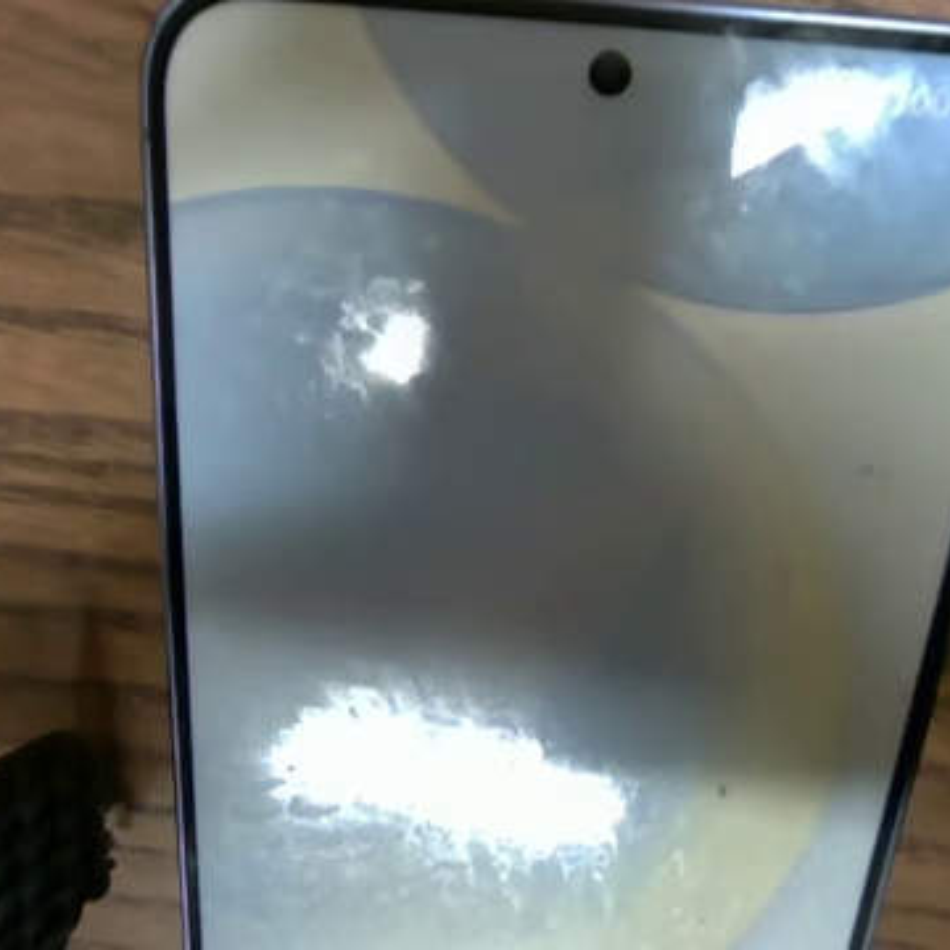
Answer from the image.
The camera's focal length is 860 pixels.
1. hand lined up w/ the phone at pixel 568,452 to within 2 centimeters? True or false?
false
